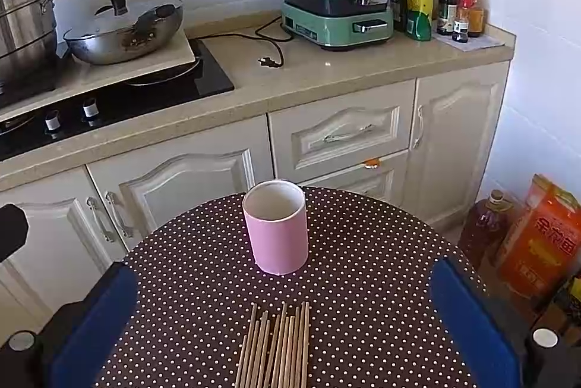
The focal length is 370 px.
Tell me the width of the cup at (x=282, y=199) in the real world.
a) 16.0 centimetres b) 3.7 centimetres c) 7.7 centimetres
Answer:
c
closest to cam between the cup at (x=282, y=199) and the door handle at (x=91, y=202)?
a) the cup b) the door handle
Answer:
a
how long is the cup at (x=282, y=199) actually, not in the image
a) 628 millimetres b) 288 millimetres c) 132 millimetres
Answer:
c
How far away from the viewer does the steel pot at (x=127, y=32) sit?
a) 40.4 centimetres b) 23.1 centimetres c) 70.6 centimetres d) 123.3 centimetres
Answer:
c
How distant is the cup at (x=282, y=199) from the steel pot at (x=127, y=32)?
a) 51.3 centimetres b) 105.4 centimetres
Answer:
a
